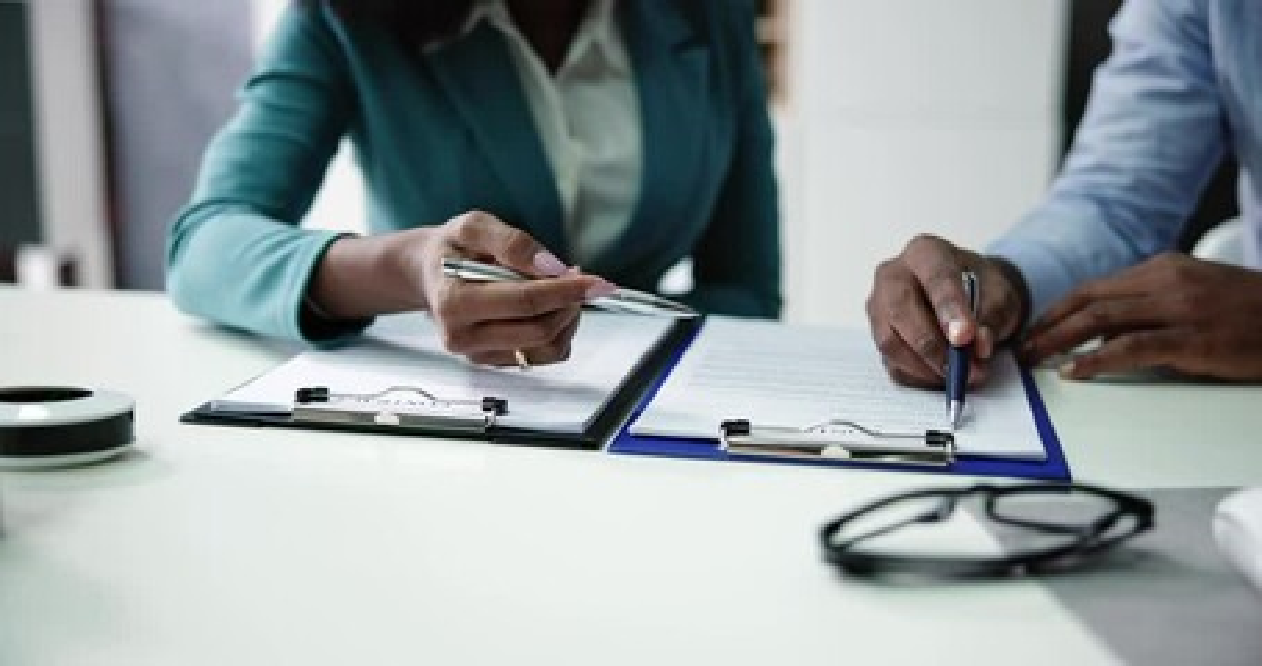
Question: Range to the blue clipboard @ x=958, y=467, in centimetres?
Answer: 103.8

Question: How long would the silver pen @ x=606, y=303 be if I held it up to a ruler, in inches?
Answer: 5.6

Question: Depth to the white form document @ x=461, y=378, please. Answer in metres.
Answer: 1.177

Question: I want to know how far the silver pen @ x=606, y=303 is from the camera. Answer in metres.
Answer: 1.165

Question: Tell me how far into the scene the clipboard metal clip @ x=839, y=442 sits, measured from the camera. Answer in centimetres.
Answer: 105.9

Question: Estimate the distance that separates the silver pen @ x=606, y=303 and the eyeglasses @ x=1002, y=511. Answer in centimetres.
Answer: 30.0

